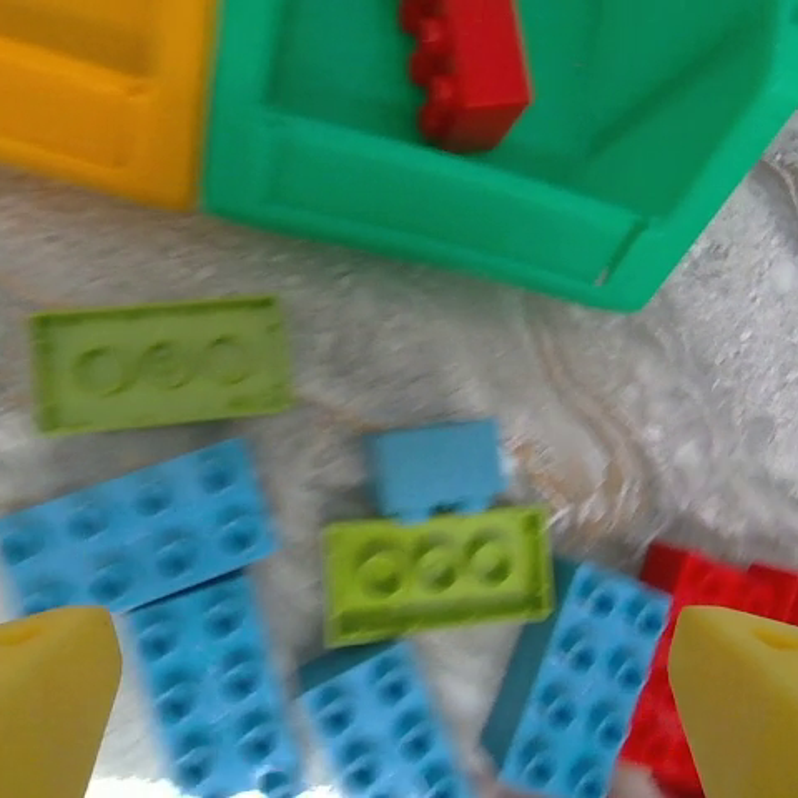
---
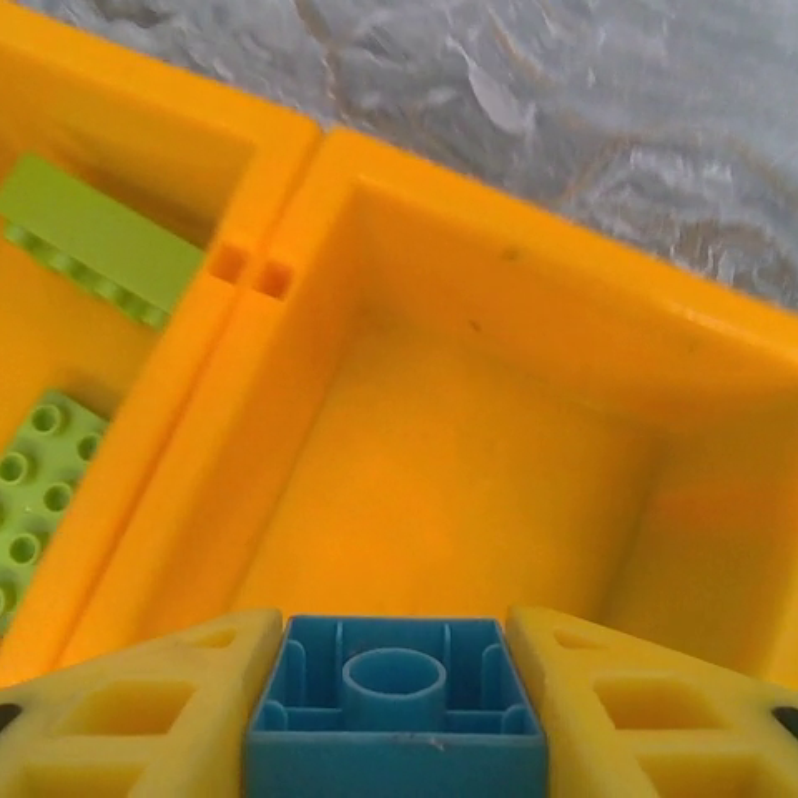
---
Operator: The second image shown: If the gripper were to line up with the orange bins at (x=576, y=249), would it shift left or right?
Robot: Right.
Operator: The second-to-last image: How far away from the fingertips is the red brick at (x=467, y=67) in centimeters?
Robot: 14.3 centimeters away.
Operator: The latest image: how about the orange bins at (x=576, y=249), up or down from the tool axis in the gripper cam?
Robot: Up, as the camera sees it.
